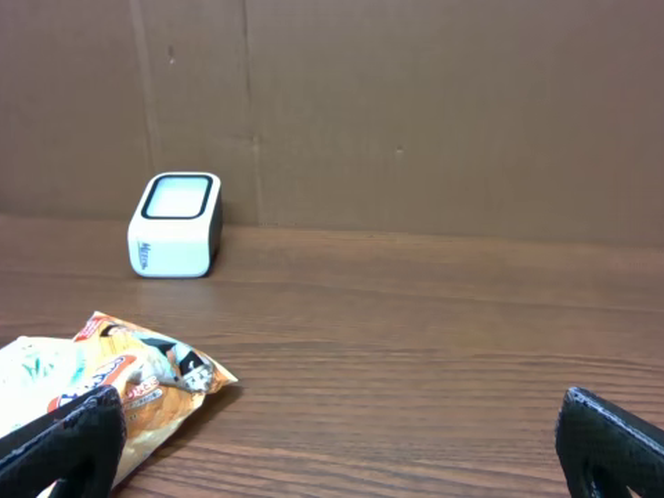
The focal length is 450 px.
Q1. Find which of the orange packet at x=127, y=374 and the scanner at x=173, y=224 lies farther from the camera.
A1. the scanner

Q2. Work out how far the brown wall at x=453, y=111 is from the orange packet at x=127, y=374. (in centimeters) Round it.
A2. ~46 cm

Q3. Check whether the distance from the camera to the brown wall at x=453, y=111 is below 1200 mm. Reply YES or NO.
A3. YES

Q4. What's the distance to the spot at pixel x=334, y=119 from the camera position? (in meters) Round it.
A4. ~0.58 m

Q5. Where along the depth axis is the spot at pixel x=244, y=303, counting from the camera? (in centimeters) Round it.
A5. ~47 cm

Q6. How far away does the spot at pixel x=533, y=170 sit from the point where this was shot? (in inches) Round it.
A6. ~23 in

